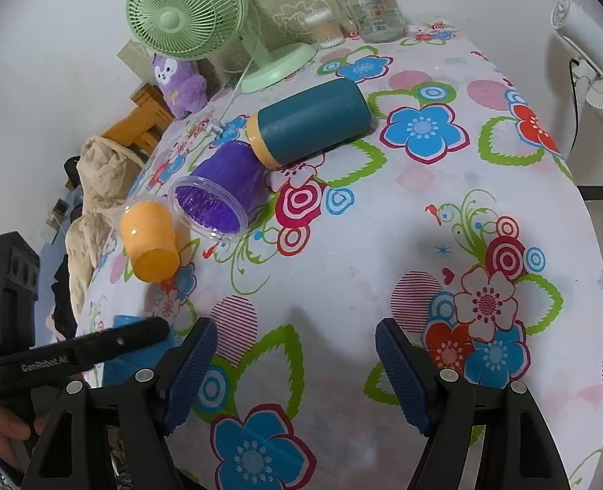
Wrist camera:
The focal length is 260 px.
(1) Going by depth from the camera, is pixel column 436, row 368 the nearer one relative to pixel column 498, row 332?
[1] Yes [2] No
Solution: [1] Yes
(2) Which sits further from the lens, pixel column 187, row 167 or pixel column 435, row 272?
[1] pixel column 187, row 167 [2] pixel column 435, row 272
Solution: [1] pixel column 187, row 167
(3) please estimate depth for pixel column 403, row 423
[1] 11.1 cm [2] 6.2 cm
Solution: [1] 11.1 cm
